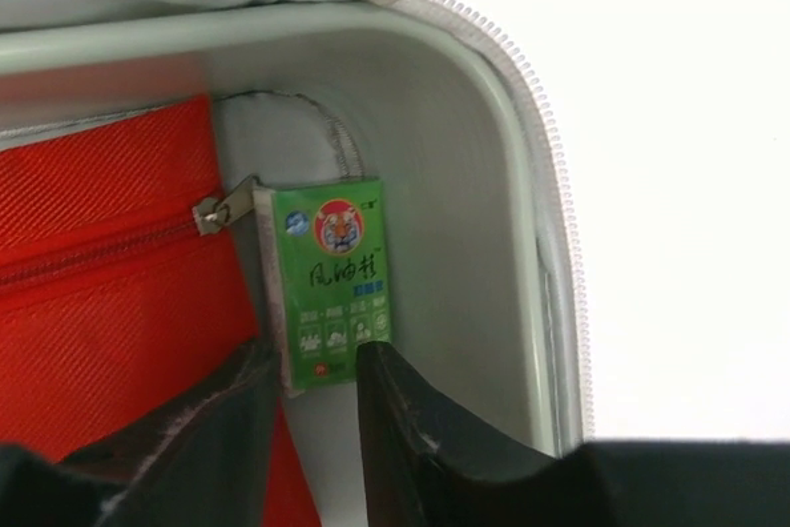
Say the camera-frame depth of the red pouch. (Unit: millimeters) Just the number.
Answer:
125
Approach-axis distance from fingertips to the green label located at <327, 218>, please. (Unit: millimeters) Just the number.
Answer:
31
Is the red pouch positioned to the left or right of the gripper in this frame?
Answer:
left
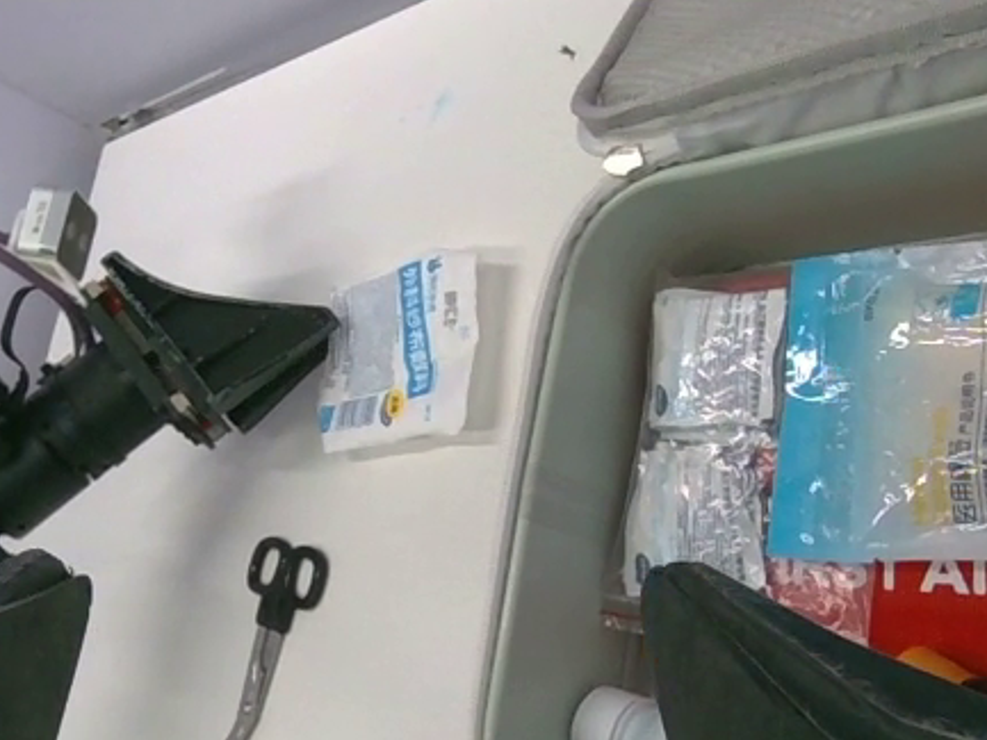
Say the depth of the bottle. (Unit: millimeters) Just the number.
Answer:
316
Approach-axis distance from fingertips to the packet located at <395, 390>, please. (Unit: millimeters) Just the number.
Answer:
250
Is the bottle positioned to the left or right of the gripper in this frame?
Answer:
right
